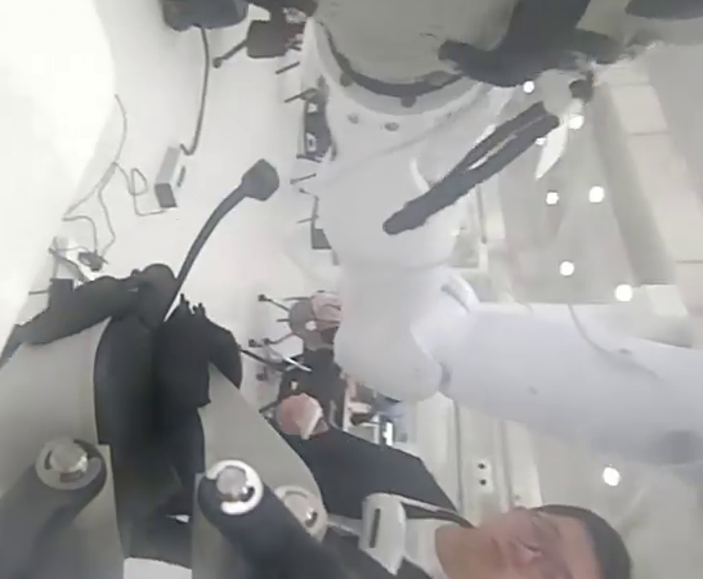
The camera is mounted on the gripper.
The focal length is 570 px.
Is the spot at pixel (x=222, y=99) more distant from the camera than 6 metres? no
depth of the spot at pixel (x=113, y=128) I'd estimate 1.96 metres.
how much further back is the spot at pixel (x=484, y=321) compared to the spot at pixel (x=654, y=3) My estimate is 0.35 metres.
